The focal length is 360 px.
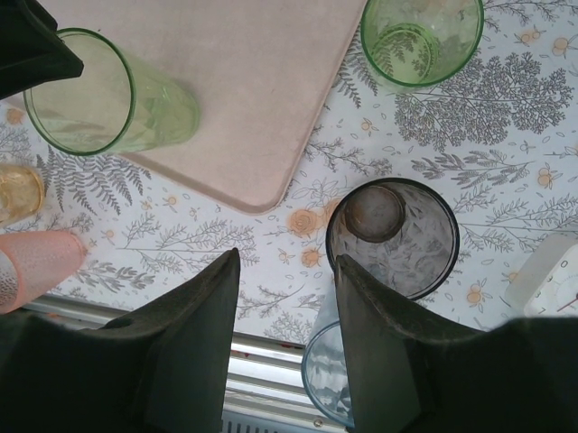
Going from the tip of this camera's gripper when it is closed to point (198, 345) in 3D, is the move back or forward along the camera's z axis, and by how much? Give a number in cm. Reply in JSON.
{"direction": "back", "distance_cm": 6.6}

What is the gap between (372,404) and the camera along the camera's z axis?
0.267 feet

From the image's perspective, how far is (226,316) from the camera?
11.8cm

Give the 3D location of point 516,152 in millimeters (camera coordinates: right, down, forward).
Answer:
(213, -60, 333)

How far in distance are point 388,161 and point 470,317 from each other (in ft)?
0.594

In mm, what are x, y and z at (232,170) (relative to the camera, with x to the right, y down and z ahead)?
(-61, -47, 373)

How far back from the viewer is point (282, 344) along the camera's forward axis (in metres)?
0.402

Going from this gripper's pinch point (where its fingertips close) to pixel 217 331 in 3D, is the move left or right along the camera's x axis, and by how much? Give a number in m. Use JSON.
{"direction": "left", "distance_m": 0.020}

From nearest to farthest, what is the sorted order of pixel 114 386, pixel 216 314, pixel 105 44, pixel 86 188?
pixel 114 386
pixel 216 314
pixel 105 44
pixel 86 188

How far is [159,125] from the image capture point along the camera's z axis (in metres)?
0.284

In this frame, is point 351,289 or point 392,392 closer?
point 392,392

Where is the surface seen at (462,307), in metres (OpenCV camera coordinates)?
(0.177, 0.095, 0.363)

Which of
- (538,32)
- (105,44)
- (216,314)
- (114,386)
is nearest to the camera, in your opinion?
(114,386)

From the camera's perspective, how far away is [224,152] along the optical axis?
371 millimetres

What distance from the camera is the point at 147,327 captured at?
0.236 feet

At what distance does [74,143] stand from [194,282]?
0.203 meters

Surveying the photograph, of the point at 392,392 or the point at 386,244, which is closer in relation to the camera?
the point at 392,392

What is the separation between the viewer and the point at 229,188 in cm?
37.7

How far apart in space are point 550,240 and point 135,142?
0.376 metres

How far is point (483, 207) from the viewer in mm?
345

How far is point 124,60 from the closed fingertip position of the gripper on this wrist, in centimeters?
17.9

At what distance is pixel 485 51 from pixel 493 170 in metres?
0.110

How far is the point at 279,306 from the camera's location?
392 millimetres

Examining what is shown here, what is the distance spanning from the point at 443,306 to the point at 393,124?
0.193 metres

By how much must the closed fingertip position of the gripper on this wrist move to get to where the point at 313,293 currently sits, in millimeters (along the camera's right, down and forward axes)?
(27, 66, 235)

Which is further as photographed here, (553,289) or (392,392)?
(553,289)

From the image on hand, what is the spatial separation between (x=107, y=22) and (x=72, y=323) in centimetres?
35.1
